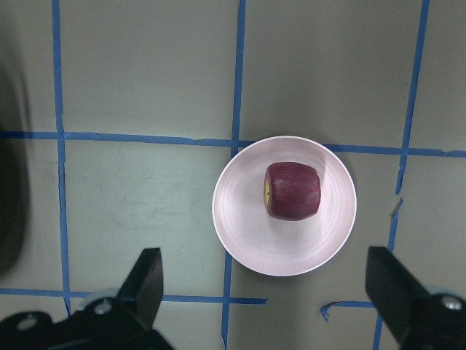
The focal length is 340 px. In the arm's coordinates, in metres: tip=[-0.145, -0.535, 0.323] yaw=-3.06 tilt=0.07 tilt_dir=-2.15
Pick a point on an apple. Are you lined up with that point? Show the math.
Apple: pixel (292, 184)
Spot straight below the gripper: (243, 168)
Gap right in the picture: about 0.056 m
Gap up in the picture: about -0.012 m
Picture right, in the arm's axes = (cos(yaw), sin(yaw)) = (cos(-3.06), sin(-3.06)) = (-0.997, -0.082)
Picture up, in the arm's axes = (-sin(yaw), cos(yaw)) = (0.082, -0.997)
Move = gap right * picture right + gap up * picture up = 0.056 * (-0.997, -0.082) + (-0.012) * (0.082, -0.997) = (-0.057, 0.007) m
Target = tip + move = (-0.145, -0.535) + (-0.057, 0.007) = (-0.202, -0.528) m
Length of the move = sqrt((-0.057)^2 + 0.007^2) = 0.057 m
Lined up (within 0.02 m)? 0.057 >= 0.02, so no
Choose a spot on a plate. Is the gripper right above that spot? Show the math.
Plate: pixel (271, 246)
Spot straight below the gripper: (243, 168)
Gap right in the picture: about 0.039 m
Gap up in the picture: about -0.115 m
Picture right, in the arm's axes = (cos(yaw), sin(yaw)) = (cos(-3.06), sin(-3.06)) = (-0.997, -0.082)
Picture up, in the arm's axes = (-sin(yaw), cos(yaw)) = (0.082, -0.997)
Move = gap right * picture right + gap up * picture up = 0.039 * (-0.997, -0.082) + (-0.115) * (0.082, -0.997) = (-0.048, 0.111) m
Target = tip + move = (-0.145, -0.535) + (-0.048, 0.111) = (-0.193, -0.424) m
Length of the move = sqrt((-0.048)^2 + 0.111^2) = 0.121 m
Lined up (within 0.02 m)? 0.121 >= 0.02, so no
